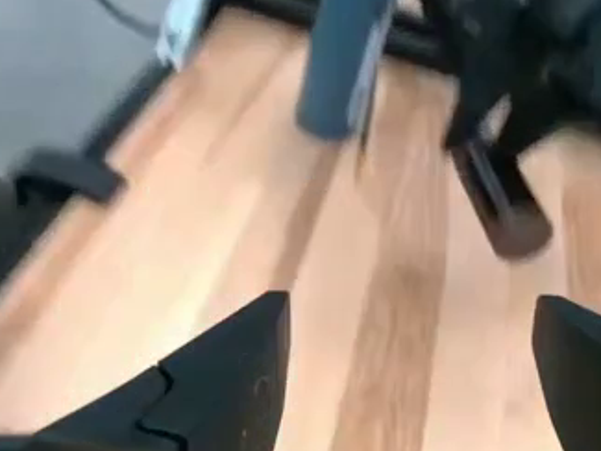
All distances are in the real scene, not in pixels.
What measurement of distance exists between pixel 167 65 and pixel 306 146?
0.13m

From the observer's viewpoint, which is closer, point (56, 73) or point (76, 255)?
point (76, 255)

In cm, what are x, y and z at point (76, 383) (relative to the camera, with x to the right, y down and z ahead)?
(-10.7, 7.7, 30.4)

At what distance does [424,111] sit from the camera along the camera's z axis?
1.663 ft

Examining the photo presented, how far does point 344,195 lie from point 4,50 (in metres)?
1.68

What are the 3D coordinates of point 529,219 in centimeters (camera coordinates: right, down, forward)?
(12.8, -0.4, 32.5)

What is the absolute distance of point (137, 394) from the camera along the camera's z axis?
0.07m

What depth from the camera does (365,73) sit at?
0.41 metres

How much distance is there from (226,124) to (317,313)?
17.2 cm

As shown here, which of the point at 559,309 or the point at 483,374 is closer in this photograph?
the point at 559,309

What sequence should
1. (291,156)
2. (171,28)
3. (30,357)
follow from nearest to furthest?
(30,357) → (291,156) → (171,28)

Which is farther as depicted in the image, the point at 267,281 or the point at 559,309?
the point at 267,281

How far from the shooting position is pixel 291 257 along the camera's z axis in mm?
377

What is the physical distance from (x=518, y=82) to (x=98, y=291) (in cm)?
25.5

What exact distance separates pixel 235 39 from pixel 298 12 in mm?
71

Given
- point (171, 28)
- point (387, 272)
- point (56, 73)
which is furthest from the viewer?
point (56, 73)

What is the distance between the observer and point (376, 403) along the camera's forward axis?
0.32 m

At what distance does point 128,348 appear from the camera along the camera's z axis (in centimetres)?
32.0

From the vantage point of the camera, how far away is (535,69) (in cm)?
31.3

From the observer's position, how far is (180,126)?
17.34 inches

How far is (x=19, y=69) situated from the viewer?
1.74m

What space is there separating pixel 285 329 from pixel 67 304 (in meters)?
0.26

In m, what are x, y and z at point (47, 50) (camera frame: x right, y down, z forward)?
(-0.731, -0.509, 1.810)
